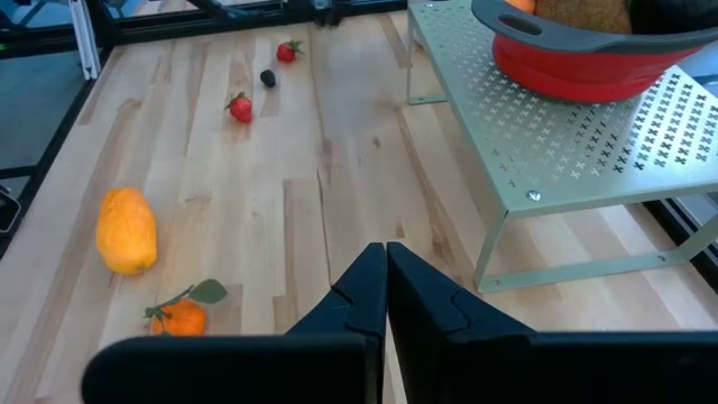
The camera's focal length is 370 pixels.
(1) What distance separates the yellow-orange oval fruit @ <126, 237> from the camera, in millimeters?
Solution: 365 mm
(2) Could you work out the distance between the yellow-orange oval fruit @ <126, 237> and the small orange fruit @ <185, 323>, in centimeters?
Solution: 11.6 cm
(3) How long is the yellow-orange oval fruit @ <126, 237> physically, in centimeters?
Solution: 9.5 cm
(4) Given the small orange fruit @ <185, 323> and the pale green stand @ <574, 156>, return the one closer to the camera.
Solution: The pale green stand
